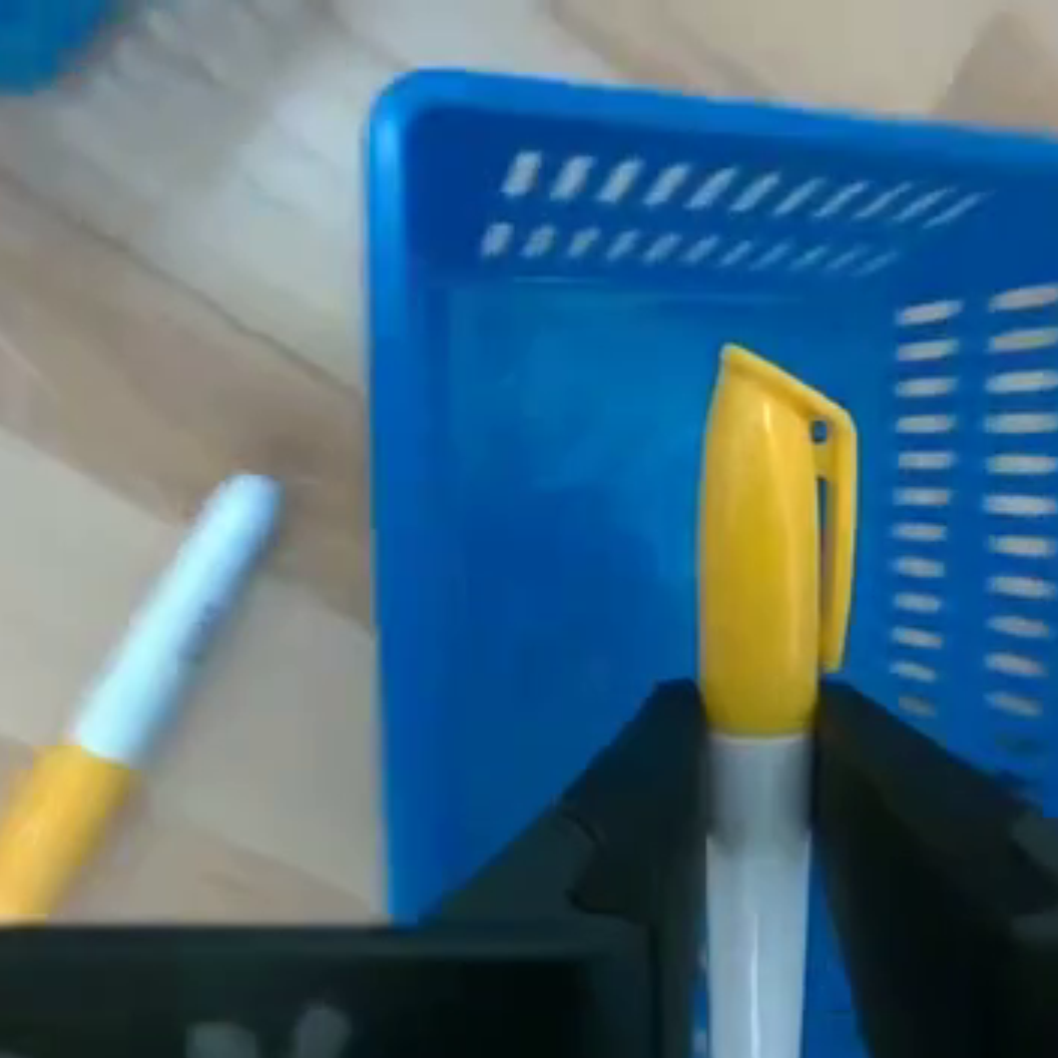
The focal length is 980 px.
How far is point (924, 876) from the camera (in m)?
0.072
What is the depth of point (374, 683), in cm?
18.1
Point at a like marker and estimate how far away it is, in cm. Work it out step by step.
Position in the image: (118, 737)
Endpoints: (87, 688), (161, 734)
Apparent size = √((161 - 87)² + (734 - 688)²) = 87 px
True size ≈ 1.4 cm
Distance = focal length × true size / apparent size = 980 × 1.4 / 87 = 15.8 cm
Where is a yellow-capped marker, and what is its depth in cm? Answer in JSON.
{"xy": [752, 569], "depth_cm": 9.7}
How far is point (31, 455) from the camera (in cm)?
16.0
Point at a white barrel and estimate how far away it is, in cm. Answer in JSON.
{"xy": [749, 767], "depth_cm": 9.8}
